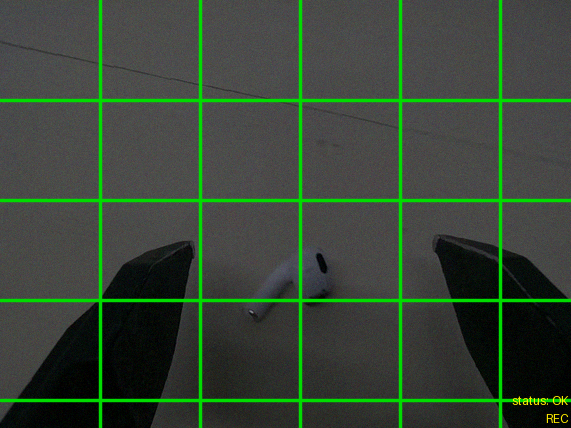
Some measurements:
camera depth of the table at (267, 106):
18.6 cm.
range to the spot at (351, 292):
13.0 cm.
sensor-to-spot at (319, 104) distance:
18.9 cm.
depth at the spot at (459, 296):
8.9 cm.
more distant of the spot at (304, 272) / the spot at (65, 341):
The spot at (304, 272).
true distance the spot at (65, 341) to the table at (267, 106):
15.3 cm.
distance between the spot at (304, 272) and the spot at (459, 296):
5.2 cm.
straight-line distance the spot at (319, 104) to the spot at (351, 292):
10.8 cm.
